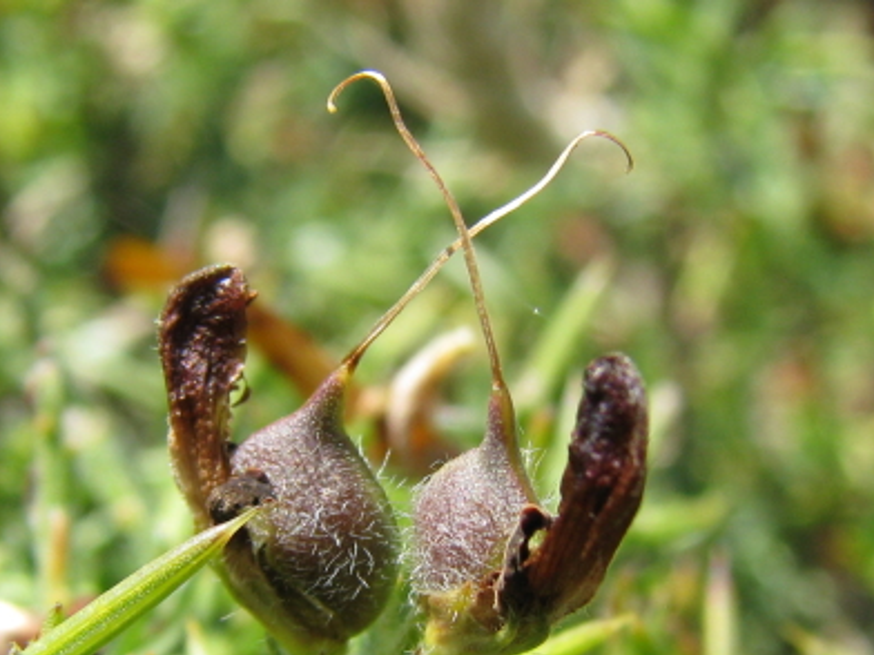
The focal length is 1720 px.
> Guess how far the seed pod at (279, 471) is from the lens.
approx. 4.9 centimetres
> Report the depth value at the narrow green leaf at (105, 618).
approx. 4.7 centimetres
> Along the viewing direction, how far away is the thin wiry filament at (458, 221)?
approx. 4.9 centimetres
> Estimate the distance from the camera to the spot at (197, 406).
approx. 5.0 centimetres
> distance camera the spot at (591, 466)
approx. 4.5 centimetres
